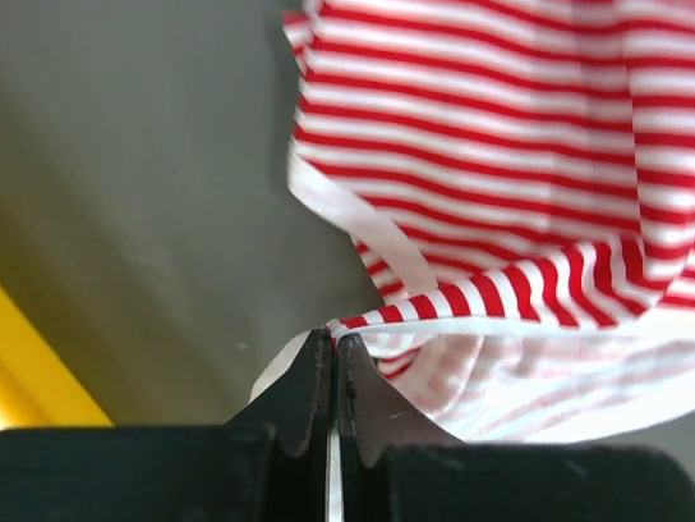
### I want to know how far the spot at pixel column 201, row 284 is from the camera. Give it in centimeters. Roughly is fine. Say it as you would aloud.
Nineteen centimetres.

### Are the camera and the spot at pixel column 312, row 164 separated by more than 9 centimetres? (Y/N)
Y.

### Give the depth of the spot at pixel column 46, row 78 relative to the camera. Give it in centimeters. Roughly is fine. Say it as you would aloud.
Seventeen centimetres.

### How far back from the lens is the spot at pixel column 107, row 31? Give it in centimeters. Roughly is fine. Say it as you would aloud.
Seventeen centimetres.

### How far from the camera would you say the spot at pixel column 524, row 273 is? Give it in centimeters. Roughly is fine. Say it as you would aloud.
Sixteen centimetres.

### how far away is the spot at pixel column 248, row 27 from the camera in this shot
Give it in centimeters. Roughly is fine. Say it as you would aloud.
Eighteen centimetres.

### Does the spot at pixel column 470, row 152 fall at a range of less than 10 centimetres from the camera? (Y/N)
N.

